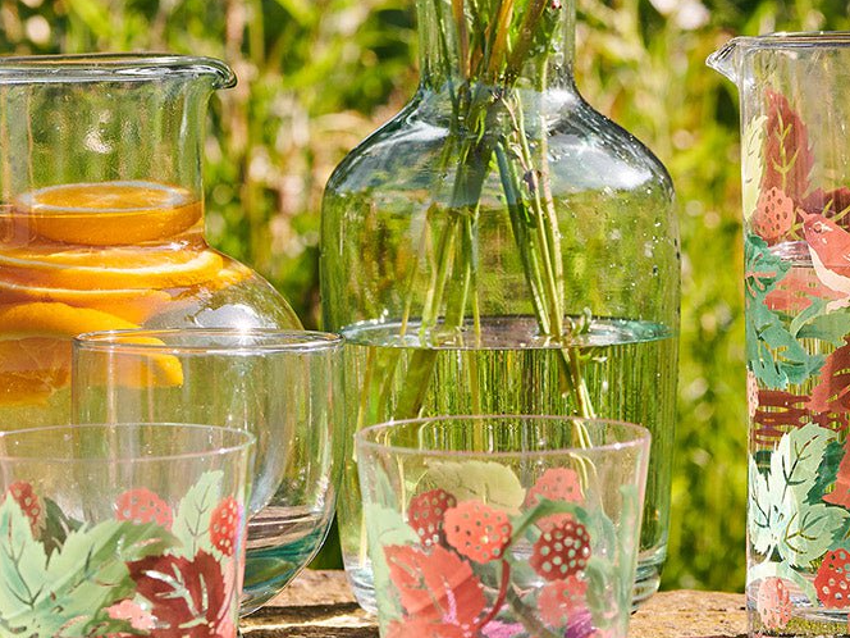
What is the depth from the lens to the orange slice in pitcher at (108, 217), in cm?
181.3
